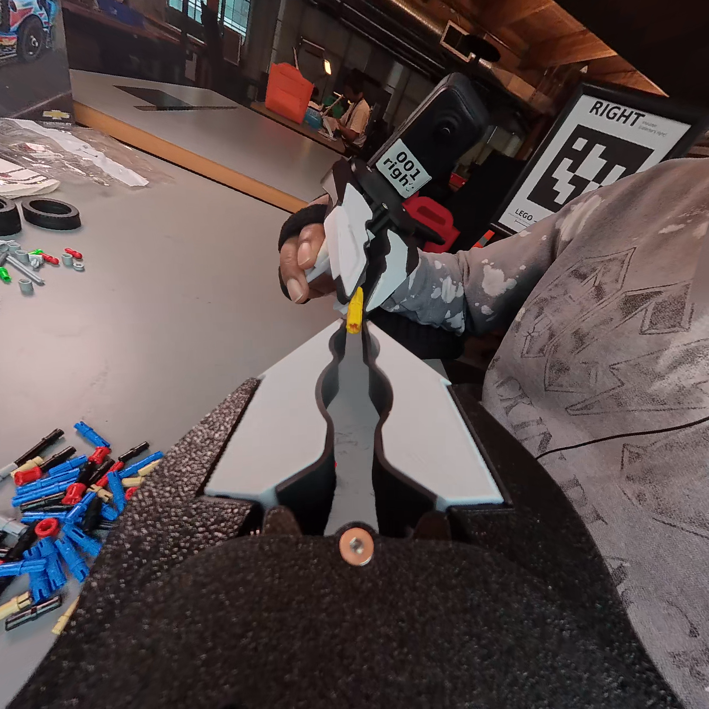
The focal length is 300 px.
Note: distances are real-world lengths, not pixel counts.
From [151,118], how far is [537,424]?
885 millimetres

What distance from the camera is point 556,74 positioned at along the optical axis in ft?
15.27

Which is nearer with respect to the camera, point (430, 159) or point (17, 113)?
point (430, 159)

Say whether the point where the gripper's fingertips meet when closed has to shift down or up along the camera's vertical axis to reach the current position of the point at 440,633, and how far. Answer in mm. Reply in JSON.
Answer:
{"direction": "down", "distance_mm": 54}

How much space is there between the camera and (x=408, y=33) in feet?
15.03

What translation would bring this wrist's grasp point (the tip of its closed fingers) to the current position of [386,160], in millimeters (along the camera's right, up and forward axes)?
(26, 143, 88)

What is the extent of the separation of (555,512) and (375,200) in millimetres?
220

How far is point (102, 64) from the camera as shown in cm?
247.5

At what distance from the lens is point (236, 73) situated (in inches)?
129.10

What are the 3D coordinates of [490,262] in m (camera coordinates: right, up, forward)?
(0.180, 0.121, 0.392)

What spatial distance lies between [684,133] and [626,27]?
4.08 metres

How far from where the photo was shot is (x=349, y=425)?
274mm

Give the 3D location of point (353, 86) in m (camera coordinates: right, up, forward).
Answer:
(-0.008, 4.041, 4.481)

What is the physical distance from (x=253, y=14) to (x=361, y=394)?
242.21 inches

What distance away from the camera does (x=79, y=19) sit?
6.957ft

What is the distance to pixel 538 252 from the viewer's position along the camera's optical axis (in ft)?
1.14

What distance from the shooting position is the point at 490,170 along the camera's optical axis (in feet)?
3.82

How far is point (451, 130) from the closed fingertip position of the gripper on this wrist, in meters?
0.17

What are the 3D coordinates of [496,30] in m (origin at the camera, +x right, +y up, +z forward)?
(2.187, 4.991, 4.582)

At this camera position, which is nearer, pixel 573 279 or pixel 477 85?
pixel 573 279

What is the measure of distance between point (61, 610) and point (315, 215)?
0.790ft

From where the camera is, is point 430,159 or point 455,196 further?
point 455,196

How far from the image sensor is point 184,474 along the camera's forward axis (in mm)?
68

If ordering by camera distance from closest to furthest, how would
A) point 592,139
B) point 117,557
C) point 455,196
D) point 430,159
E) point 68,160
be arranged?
point 117,557
point 430,159
point 68,160
point 592,139
point 455,196

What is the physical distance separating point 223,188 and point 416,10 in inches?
249.85

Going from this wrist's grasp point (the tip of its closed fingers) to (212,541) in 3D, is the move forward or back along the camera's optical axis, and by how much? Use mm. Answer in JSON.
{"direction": "back", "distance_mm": 97}

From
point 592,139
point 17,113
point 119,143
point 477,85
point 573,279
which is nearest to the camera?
point 573,279
